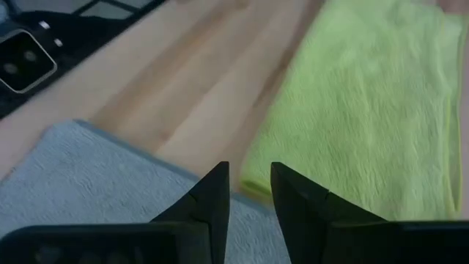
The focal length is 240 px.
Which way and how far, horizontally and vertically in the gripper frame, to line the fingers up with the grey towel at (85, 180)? To line the gripper up with the grey towel at (85, 180) in its own frame, it should move 12.2 cm to the left and 4.0 cm down.
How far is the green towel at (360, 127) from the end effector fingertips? The gap between the jaw tips and the green towel at (360, 127) is about 13.2 cm.
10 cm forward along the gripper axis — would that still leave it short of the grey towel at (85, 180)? No
